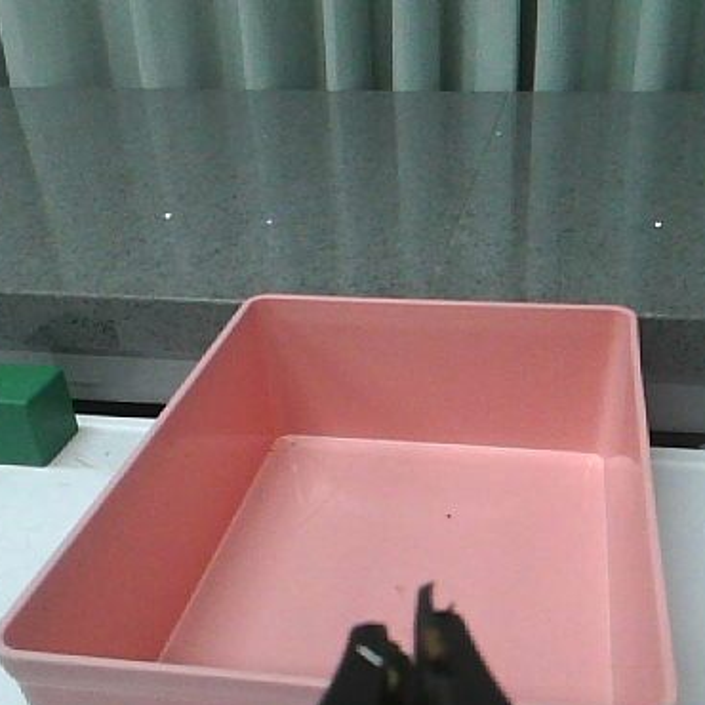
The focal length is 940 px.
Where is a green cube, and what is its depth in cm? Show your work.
Pixel: (20, 414)
Edges: (19, 364), (19, 463)
Size in the image = 463 - 364 = 99 px
True size ≈ 6.7 cm
Depth = focal length · true size / size in the image = 940 · 6.7 / 99 = 63.6 cm
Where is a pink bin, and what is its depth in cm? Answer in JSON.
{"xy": [353, 452], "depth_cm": 61.2}
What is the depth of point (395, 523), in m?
0.55
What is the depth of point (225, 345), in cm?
53.6
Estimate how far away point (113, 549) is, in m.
0.41
